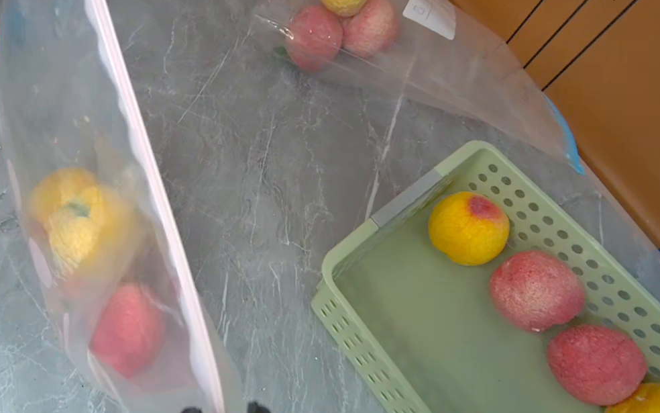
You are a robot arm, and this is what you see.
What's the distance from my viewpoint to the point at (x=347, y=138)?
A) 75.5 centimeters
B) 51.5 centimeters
B
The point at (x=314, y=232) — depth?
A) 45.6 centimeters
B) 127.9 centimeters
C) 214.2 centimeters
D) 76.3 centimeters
A
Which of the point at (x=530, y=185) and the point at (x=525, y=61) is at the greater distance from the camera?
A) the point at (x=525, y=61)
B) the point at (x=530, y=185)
A
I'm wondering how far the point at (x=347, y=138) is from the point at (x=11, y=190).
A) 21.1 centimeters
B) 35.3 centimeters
B
